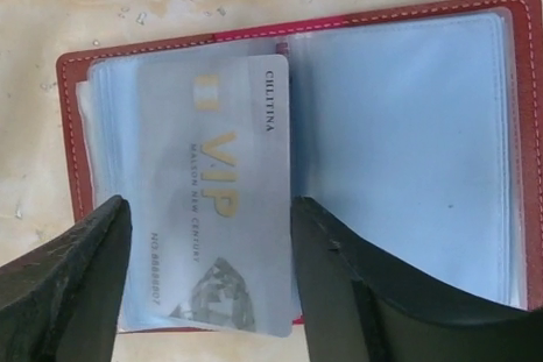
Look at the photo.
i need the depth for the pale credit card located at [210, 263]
approx. 0.16 m

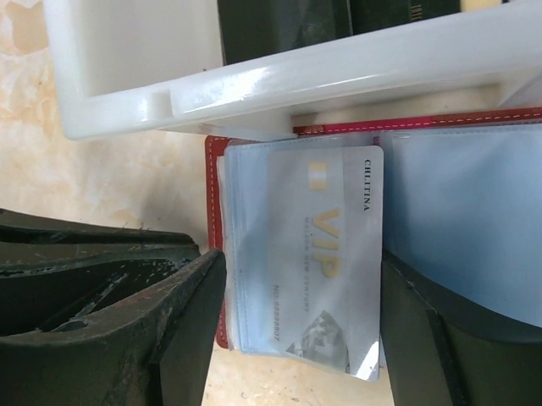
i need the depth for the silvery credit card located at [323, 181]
approx. 0.14 m

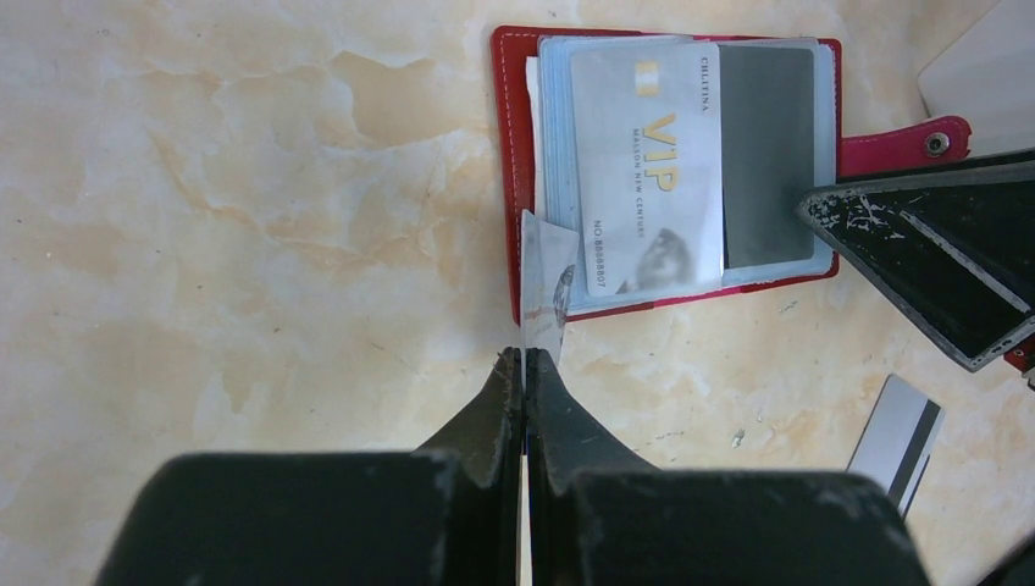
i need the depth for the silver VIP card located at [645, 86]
approx. 0.18 m

